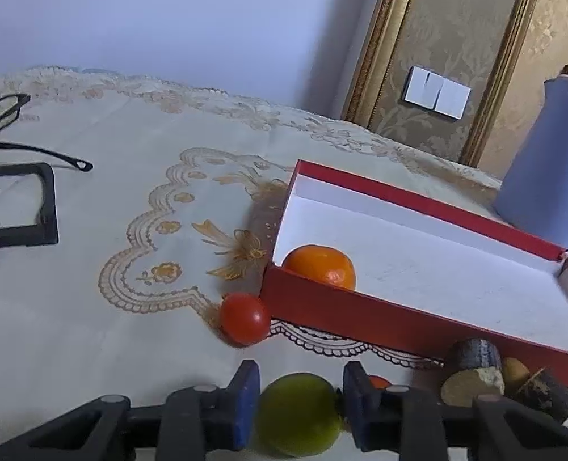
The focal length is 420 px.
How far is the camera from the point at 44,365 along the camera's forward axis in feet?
0.548

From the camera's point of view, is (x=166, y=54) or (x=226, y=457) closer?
(x=226, y=457)

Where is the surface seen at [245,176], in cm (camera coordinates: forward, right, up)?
(40.9, -3.7, 5.3)

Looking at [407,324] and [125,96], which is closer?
[407,324]

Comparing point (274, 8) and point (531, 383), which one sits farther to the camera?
point (274, 8)

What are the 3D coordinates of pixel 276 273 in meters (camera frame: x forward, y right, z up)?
(0.226, -0.004, -0.023)

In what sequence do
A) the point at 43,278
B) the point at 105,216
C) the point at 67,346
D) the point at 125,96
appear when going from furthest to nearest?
the point at 125,96, the point at 105,216, the point at 43,278, the point at 67,346

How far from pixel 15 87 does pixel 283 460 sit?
0.643 meters

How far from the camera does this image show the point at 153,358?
0.191 m

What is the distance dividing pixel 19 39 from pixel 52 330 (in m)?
0.994

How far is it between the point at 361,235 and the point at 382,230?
2.9 cm

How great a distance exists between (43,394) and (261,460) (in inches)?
3.93

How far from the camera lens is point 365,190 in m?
0.396

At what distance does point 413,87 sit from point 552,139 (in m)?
0.536

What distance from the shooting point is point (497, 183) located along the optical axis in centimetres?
72.8

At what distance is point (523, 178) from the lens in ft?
1.709

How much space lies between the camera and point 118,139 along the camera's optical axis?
423mm

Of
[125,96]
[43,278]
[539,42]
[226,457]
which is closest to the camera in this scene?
[226,457]

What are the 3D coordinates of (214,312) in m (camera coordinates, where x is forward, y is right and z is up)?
(0.230, -0.039, -0.045)

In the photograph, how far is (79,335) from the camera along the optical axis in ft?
0.620

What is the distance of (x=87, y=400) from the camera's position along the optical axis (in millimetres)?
159

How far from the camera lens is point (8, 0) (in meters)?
0.768

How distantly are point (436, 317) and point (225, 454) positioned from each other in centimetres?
13.6
